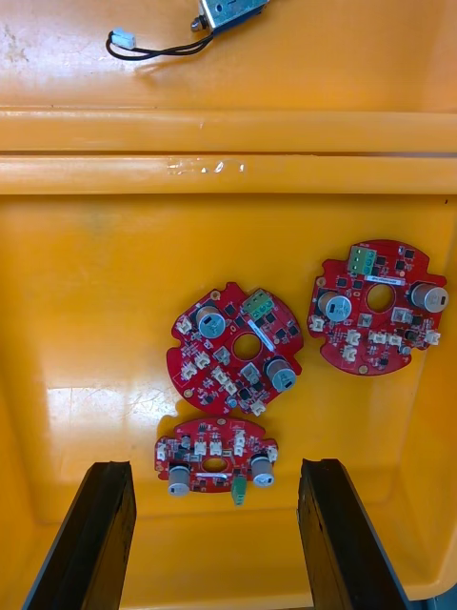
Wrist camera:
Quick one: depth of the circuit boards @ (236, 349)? 0.252 metres
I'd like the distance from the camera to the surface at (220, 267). 0.234 metres
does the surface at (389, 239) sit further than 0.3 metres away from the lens nope
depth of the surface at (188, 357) 0.241 metres
